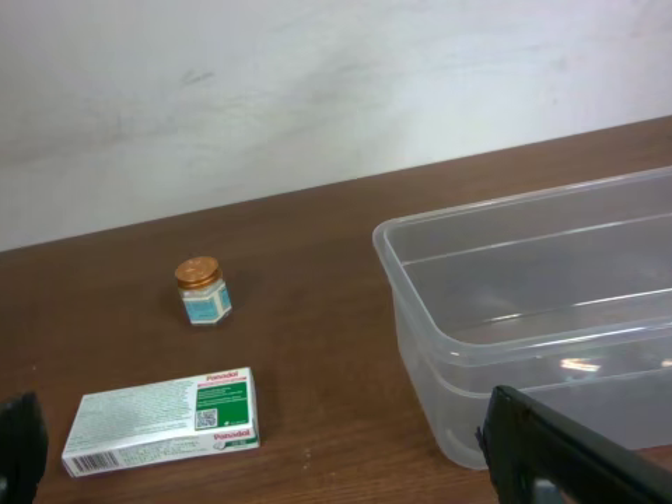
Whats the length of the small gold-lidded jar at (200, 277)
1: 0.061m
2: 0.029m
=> 1
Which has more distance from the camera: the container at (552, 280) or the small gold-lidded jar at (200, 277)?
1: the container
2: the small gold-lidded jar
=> 2
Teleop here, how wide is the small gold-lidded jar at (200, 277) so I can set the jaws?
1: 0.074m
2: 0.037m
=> 2
